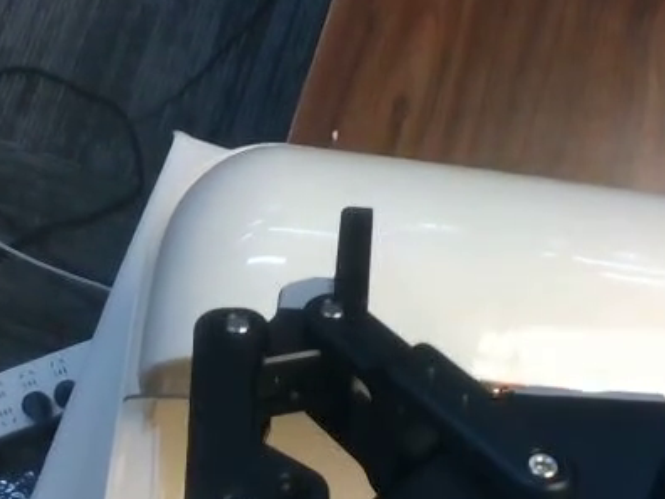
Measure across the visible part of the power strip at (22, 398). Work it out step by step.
True span ≈ 9.3 cm
Endpoints: (11, 368), (33, 428)
Span in pixels = √((33 − 11)² + (428 − 368)²) = 64 px
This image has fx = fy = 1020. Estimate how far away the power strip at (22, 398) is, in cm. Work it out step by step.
Depth = focal length × true span / span in pixels = 1020 × 9.3 / 64 = 148.2 cm
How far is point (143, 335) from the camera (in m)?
0.42
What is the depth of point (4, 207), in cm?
149.7
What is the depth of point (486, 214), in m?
0.45
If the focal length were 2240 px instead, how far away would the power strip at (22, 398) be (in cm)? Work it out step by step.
Depth = focal length × true span / span in pixels = 2240 × 9.3 / 64 = 325.5 cm
